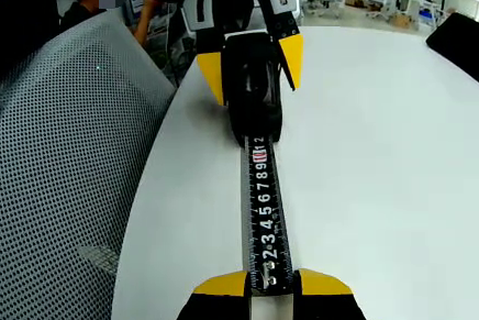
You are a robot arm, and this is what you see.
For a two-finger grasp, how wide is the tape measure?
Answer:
about 23 mm
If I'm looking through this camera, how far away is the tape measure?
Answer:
about 130 mm
